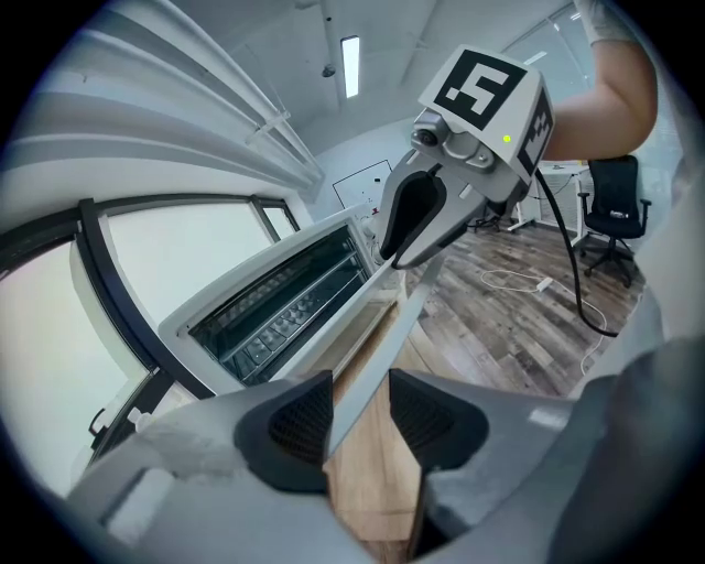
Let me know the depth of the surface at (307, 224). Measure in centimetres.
255.4 cm.
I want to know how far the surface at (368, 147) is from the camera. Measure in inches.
98.6 in.
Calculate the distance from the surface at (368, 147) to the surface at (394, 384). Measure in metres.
3.545 m.
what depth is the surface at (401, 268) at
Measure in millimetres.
155 mm.
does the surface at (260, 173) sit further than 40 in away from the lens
Yes.
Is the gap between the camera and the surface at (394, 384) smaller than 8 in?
Yes.
